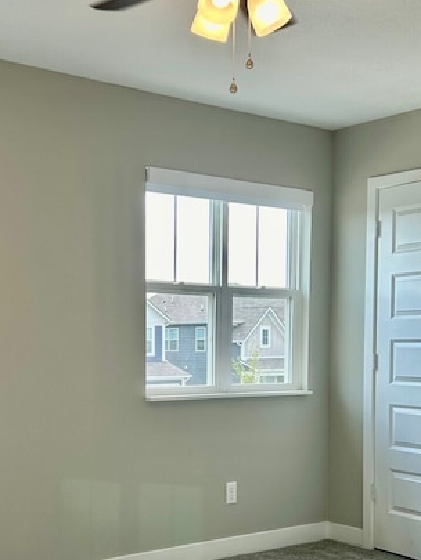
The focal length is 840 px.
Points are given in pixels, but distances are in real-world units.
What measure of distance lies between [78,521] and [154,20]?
2344 mm

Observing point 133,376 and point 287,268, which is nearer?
point 133,376

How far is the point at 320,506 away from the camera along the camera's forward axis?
514 cm

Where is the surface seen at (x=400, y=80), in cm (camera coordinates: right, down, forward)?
(93, -97, 432)

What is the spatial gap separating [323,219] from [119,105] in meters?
1.52

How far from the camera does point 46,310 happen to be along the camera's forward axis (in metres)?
4.05

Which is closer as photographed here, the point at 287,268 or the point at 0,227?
the point at 0,227

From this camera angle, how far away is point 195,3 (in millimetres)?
3330

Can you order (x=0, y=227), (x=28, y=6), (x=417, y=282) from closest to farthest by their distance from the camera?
1. (x=28, y=6)
2. (x=0, y=227)
3. (x=417, y=282)

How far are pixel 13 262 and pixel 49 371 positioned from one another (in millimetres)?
549

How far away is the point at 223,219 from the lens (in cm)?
480

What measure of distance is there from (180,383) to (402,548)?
157 cm

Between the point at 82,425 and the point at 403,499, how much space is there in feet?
6.21

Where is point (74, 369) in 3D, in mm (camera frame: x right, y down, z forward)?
(-674, 445, 4126)

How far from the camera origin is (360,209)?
5.14 m

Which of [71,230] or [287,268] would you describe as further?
[287,268]

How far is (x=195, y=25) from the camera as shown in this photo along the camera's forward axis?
250 centimetres

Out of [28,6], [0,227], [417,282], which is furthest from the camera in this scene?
[417,282]

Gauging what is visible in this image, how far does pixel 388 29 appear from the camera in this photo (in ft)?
11.8

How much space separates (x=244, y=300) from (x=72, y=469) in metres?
1.45

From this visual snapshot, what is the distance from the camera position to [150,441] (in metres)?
4.38

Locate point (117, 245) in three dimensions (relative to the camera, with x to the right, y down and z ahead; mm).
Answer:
(-477, -171, 4327)

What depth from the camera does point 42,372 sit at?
4012mm
